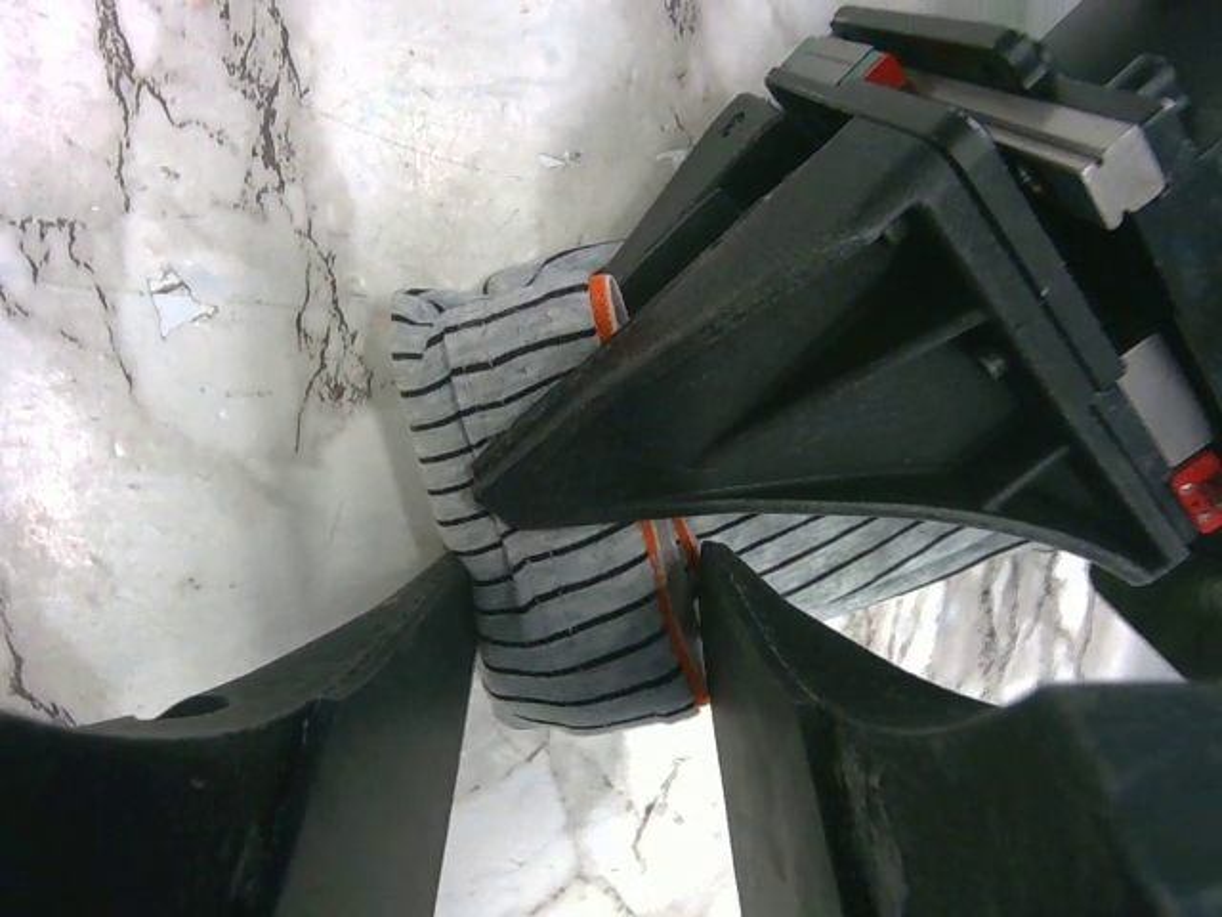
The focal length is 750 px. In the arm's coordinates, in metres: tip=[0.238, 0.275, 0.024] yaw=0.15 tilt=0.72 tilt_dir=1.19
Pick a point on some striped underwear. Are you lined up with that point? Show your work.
Striped underwear: at (587, 610)
Spot straight below the gripper: (585, 561)
Gap right in the picture ≈ -0.007 m
Gap up in the picture ≈ -0.001 m
Picture right, in the arm's axes = (cos(yaw), sin(yaw)) = (cos(0.15), sin(0.15)) = (0.989, 0.149)
Picture up, in the arm's axes = (-sin(yaw), cos(yaw)) = (-0.149, 0.989)
Move = gap right × picture right + gap up × picture up = -0.007 × (0.989, 0.149) + (-0.001) × (-0.149, 0.989) = (-0.007, -0.002) m
Target = tip + move = (0.238, 0.275) + (-0.007, -0.002) = (0.231, 0.273) m
Length of the move = √((-0.007)² + (-0.002)²) = 0.007 m
Lined up (within 0.02 m)? 0.007 < 0.02, so yes
